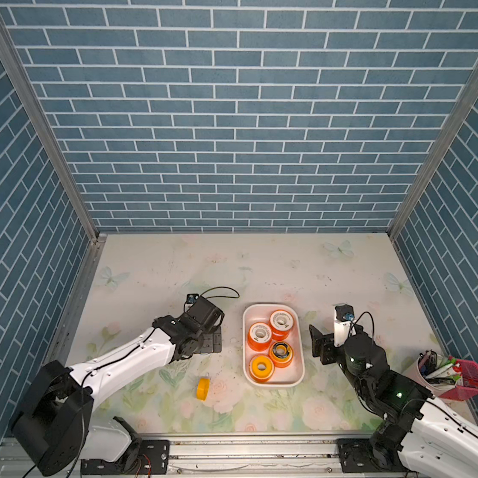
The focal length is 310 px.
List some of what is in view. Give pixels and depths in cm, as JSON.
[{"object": "small yellow tape roll", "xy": [202, 390], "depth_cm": 81.0}, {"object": "aluminium base rail", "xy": [347, 454], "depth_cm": 75.2}, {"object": "pink basket", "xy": [472, 379], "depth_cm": 80.1}]
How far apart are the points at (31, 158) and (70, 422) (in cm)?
78.8
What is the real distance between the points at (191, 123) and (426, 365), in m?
0.919
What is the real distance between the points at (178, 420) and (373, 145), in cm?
98.8
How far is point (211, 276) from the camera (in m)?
1.111
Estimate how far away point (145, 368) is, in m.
0.545
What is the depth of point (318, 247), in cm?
121.0
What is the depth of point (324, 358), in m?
0.712
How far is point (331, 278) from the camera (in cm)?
110.9
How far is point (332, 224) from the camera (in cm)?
125.2
